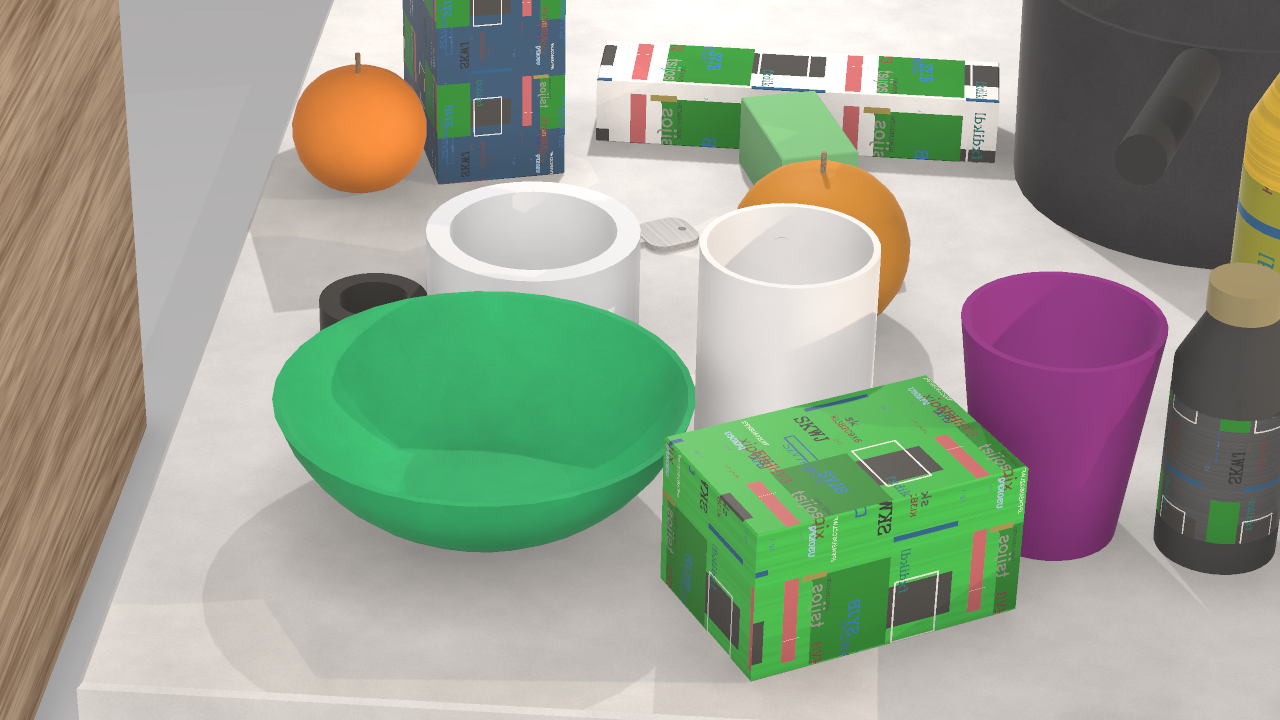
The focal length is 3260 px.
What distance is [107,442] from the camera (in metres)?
2.60

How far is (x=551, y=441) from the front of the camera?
139.5 cm

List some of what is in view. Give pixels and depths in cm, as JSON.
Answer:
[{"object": "key", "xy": [668, 235], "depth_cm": 156.6}, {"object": "cup", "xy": [1064, 407], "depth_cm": 128.4}]

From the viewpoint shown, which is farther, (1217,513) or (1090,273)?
(1090,273)

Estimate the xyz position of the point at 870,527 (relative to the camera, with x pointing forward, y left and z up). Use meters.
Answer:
(1.245, -0.088, -0.064)

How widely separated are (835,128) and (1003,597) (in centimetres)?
36.8

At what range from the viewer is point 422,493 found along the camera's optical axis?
1360mm

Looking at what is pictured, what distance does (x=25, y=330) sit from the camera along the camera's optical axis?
7.560ft

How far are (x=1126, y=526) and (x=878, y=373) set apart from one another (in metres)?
0.16

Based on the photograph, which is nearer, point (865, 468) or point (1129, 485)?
point (865, 468)

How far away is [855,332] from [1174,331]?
0.714 feet

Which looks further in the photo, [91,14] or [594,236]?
[91,14]

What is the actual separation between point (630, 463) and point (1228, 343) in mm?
253

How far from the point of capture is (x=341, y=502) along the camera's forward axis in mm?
1303

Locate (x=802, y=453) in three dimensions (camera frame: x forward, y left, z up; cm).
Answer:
(127.2, -6.3, -3.7)

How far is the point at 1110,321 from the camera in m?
1.34

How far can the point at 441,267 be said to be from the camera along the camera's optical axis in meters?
1.45

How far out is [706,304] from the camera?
1.35 meters
